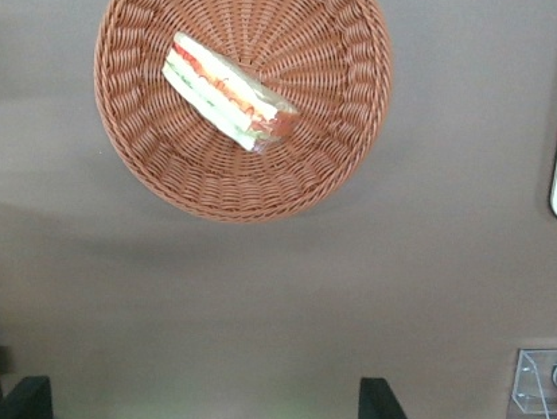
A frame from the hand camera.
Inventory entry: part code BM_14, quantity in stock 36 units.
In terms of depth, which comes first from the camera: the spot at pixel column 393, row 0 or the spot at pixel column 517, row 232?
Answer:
The spot at pixel column 393, row 0.
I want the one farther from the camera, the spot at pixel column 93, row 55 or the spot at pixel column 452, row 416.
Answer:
The spot at pixel column 452, row 416.
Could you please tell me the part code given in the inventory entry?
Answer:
The part code is BM_14.
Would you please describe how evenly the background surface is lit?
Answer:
The surface is lit unevenly, with soft shadows and some lighter patches.
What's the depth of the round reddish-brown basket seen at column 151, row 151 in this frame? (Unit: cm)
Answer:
About 55.6 cm.
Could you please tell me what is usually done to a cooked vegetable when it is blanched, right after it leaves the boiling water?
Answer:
It is cooled in iced water.
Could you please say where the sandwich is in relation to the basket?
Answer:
The sandwich is in the basket.
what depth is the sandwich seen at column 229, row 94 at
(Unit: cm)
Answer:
About 47.3 cm.
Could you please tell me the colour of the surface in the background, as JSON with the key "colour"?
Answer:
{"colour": "grey"}
